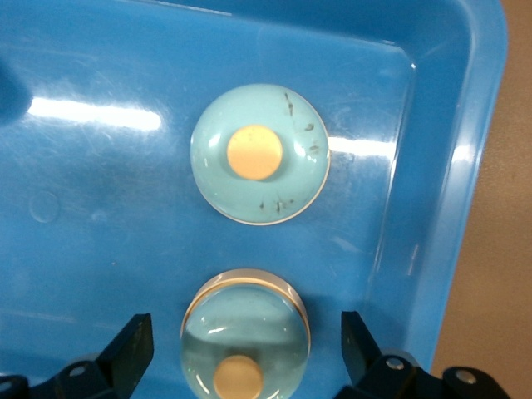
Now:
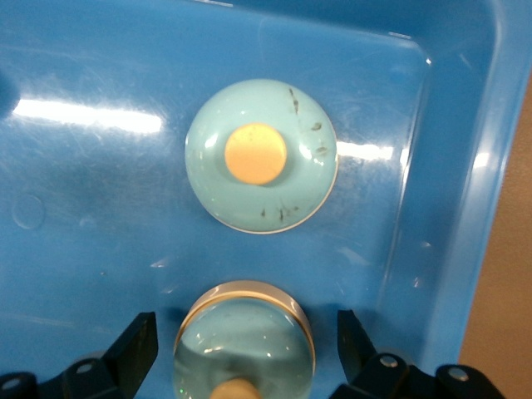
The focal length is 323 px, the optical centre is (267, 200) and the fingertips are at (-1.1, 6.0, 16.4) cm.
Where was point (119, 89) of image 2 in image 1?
[127, 92]
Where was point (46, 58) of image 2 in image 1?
[60, 64]
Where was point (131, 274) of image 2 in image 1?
[140, 264]
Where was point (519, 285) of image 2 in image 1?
[497, 271]
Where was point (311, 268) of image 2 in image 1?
[306, 256]
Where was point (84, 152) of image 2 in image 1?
[95, 151]
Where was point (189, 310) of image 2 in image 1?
[195, 296]
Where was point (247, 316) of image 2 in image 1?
[248, 300]
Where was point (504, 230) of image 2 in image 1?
[483, 221]
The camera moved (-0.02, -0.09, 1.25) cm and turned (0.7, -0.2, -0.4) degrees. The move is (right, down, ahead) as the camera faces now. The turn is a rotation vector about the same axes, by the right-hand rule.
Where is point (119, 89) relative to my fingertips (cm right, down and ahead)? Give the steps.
In image 1: (127, 92)
Lens distortion: small
Corrected for the turn = (127, 92) rotated by (-0.7, 0.2, 0.4) degrees = (130, 96)
Parallax in x = 130 − 119 = 11 px
Pixels from centre = 130 − 267 = -137 px
Depth = (focal length × move right − pixels from centre × move ahead) / parallax = (323 × (-0.02) − (-137) × 1.25) / 11 = (-6.46 − (-171.25)) / 11 = 164.79 / 11 = 15.0 cm
Right of the camera = (x − centre x) × depth / focal length = (119 − 267) × 15.0 / 323 = -6.9 cm
Down from the camera = (y − centre y) × depth / focal length = (89 − 200) × 15.0 / 323 = -5.2 cm
From the fingertips = (right, down, depth) − fingertips = (-6.9, -5.2, 15.0) − (-1.1, 6.0, 16.4) = (-5.8, -11.2, -1.4) cm
If I closed now, would that point be between the fingertips? no
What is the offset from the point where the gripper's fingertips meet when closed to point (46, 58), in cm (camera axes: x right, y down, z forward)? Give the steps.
In image 1: (60, 64)
Lens distortion: small
Corrected for the turn = (60, 64) rotated by (-0.7, 0.2, 0.4) degrees = (64, 67)
Parallax in x = 64 − 46 = 18 px
Pixels from centre = 64 − 267 = -203 px
Depth = (focal length × move right − pixels from centre × move ahead) / parallax = (323 × (-0.02) − (-203) × 1.25) / 18 = (-6.46 − (-253.75)) / 18 = 247.29 / 18 = 13.7 cm
Right of the camera ≈ -9.5 cm
Down from the camera ≈ -6.2 cm
From the fingertips = (right, down, depth) − fingertips = (-9.5, -6.2, 13.7) − (-1.1, 6.0, 16.4) = (-8.4, -12.2, -2.7) cm
If I closed now, would that point be between the fingertips? no
